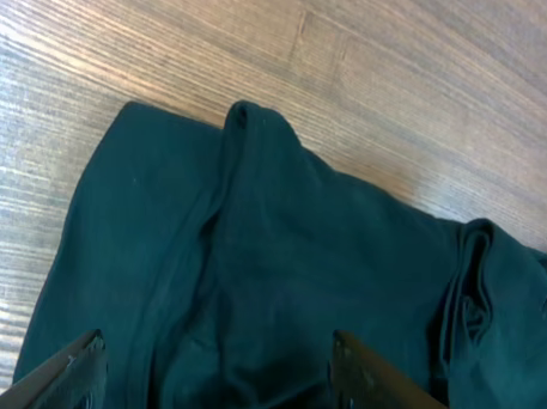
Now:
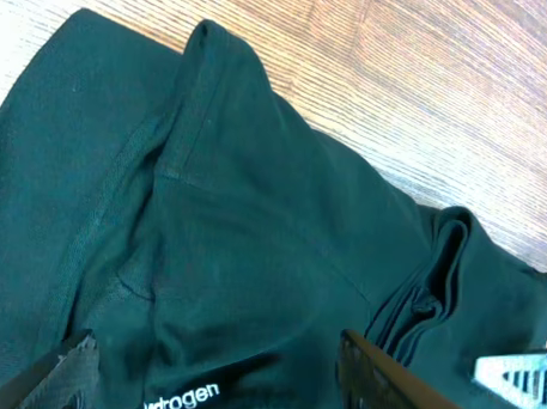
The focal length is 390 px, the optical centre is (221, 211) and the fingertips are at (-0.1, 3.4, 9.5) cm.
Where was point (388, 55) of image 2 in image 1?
[368, 89]
